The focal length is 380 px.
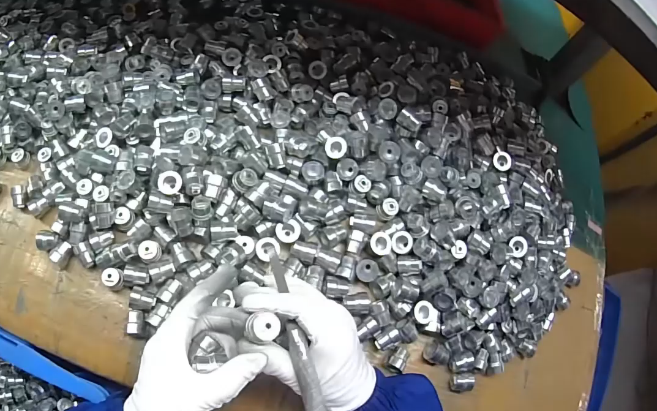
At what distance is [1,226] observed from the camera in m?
0.322

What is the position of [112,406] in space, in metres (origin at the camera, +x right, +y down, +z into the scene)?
(-0.176, 0.170, 0.245)

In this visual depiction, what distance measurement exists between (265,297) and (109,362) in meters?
0.200

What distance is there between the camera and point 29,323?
0.295 m

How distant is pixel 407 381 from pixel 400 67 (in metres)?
0.365

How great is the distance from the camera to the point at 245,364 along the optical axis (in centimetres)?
23.6

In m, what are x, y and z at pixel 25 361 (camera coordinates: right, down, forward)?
(-0.315, 0.162, 0.277)

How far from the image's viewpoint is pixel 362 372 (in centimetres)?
28.8

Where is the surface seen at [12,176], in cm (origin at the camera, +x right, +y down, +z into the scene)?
(-38.4, -5.1, 34.5)

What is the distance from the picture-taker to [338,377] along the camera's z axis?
266 millimetres

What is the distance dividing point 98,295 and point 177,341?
161mm

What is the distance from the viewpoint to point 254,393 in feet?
1.090

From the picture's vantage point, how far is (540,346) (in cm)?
41.7

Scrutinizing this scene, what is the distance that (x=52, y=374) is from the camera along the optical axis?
28.2 cm

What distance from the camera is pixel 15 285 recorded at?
0.304 metres

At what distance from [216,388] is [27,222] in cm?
31.2
